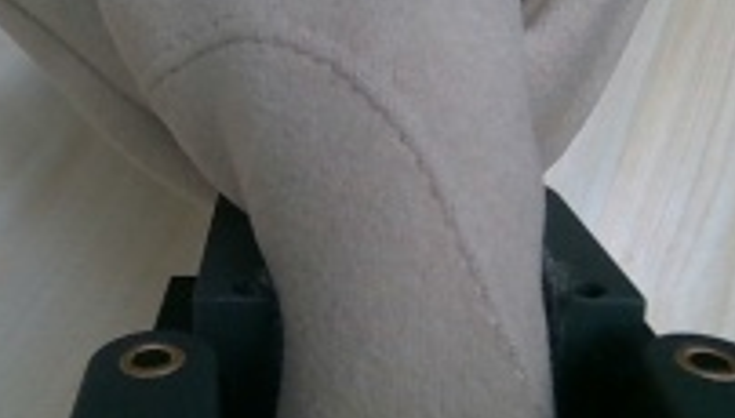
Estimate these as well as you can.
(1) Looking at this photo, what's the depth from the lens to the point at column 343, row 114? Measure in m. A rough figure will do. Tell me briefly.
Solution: 0.08 m, roughly.
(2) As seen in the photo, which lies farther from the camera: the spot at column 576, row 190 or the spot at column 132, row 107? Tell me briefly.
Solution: The spot at column 576, row 190 sits farther back.
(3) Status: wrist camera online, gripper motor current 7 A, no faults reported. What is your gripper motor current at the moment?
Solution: My gripper motor current is 7 A.
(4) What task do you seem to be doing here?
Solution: I seem to be handling a soft, stitched item with my gripper, though the photo doesn't show what the larger task is.
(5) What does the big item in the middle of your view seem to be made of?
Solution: It seems to be made of a soft, slightly fuzzy fabric.
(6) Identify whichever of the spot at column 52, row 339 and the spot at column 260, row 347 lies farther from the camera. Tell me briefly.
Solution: Looks like the spot at column 52, row 339.
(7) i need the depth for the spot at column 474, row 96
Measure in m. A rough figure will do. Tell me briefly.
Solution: I'd say 0.09 m.
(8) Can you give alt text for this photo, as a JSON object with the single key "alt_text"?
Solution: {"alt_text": "Close-up of a soft greyish-beige item with a curved seam, between black gripper parts, over a pale streaked surface"}
